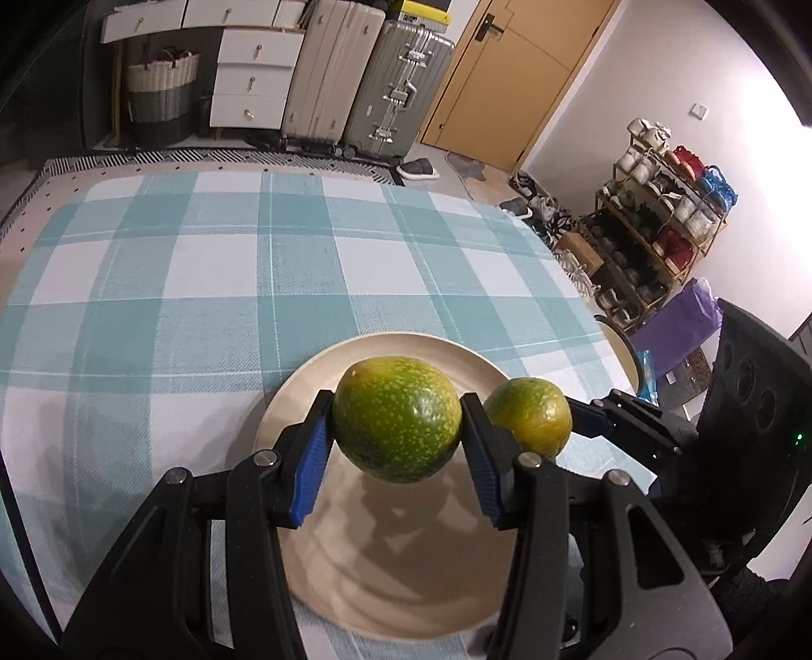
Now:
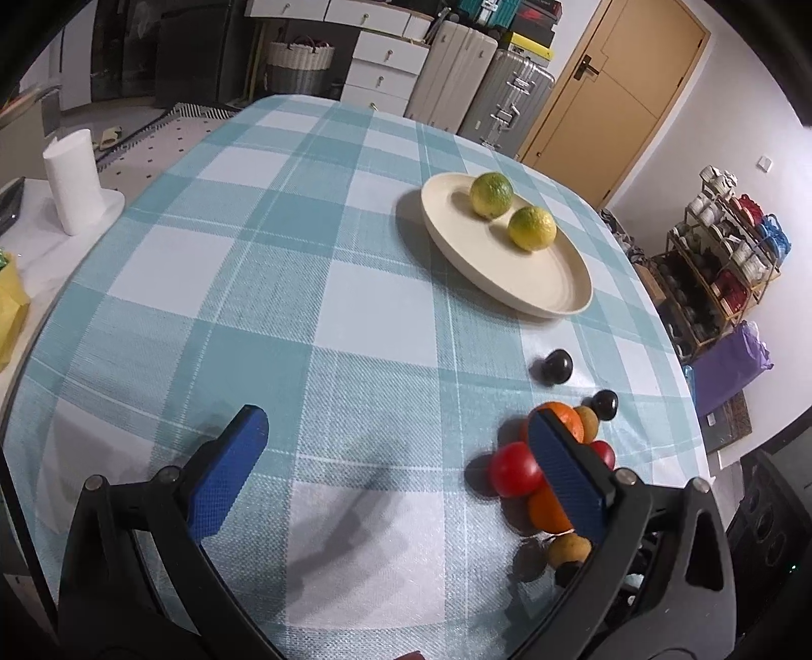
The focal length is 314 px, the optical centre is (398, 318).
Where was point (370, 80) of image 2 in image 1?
[240, 85]
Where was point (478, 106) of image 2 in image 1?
[368, 89]
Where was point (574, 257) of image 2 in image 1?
hidden
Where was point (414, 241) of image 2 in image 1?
hidden
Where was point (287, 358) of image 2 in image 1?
out of view
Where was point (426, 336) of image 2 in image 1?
out of view
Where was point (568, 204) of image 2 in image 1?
[503, 248]
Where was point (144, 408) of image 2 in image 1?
out of view
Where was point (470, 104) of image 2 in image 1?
[358, 89]
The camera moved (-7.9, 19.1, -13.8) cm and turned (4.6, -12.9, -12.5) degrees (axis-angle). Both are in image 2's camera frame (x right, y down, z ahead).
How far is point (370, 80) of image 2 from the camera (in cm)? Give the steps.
Match in image 1: (240, 85)
Lens distortion: too large to triangulate
Depth ≈ 123.8 cm
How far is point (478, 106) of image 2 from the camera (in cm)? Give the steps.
Match in image 1: (368, 89)
Lens distortion: too large to triangulate
Depth ≈ 129.2 cm
